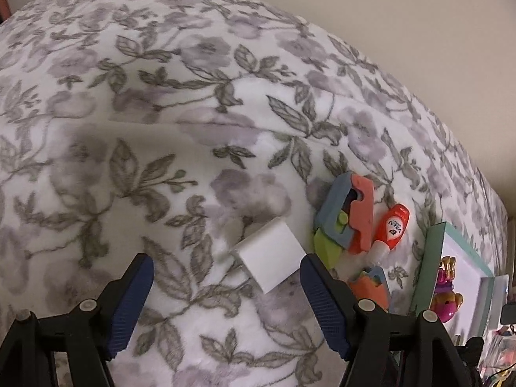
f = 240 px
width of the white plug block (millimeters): 41
